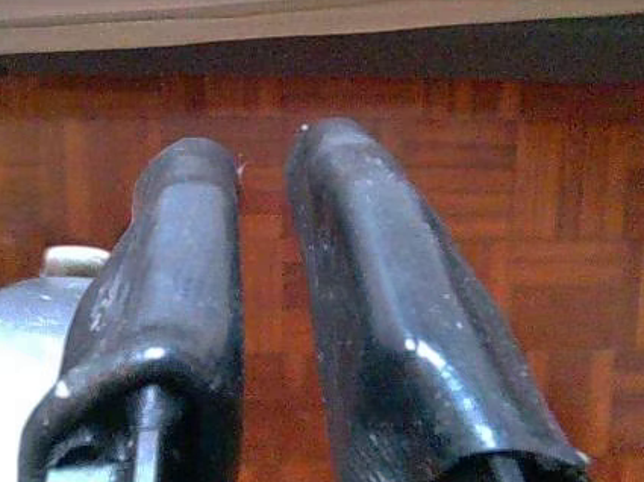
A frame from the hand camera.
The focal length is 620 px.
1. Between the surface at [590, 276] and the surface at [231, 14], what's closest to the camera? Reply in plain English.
the surface at [231, 14]
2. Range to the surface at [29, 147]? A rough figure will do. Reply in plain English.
It's 0.62 m away.
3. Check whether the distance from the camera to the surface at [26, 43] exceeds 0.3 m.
Yes
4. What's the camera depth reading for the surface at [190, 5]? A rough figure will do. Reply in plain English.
0.37 m or so.
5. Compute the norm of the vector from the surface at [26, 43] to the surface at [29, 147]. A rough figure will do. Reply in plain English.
Somewhere around 0.24 m.
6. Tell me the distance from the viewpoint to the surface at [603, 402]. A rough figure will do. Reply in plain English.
It's 0.82 m away.
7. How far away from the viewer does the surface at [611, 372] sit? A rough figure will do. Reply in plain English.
0.81 m, roughly.
